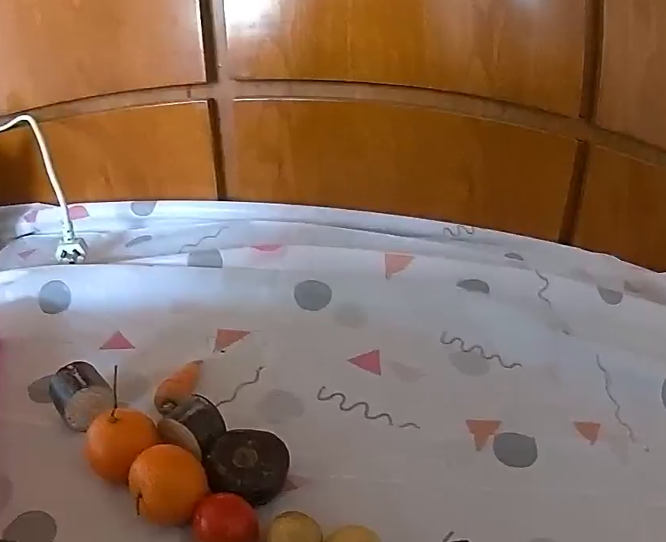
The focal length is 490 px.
1. Calculate the distance from the surface at (507,230) to the surface at (246,181).
29.3 centimeters
2. which one is more distant the surface at (507,230) or the surface at (340,379)
the surface at (507,230)
3. Verify: the surface at (633,381) has smaller depth from the camera than the surface at (246,181). Yes or no?
yes
4. How far apart are the surface at (64,43) and the surface at (579,224) in real space, point to point?
60.7 centimeters
